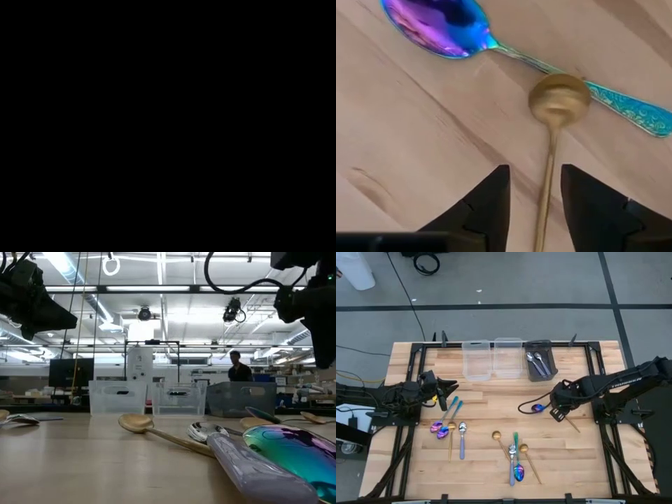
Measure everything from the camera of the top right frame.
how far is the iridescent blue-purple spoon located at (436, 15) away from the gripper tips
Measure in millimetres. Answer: 116 mm
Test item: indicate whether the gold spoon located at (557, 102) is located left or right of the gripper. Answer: right
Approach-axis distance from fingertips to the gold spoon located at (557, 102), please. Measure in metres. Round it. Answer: 0.08 m
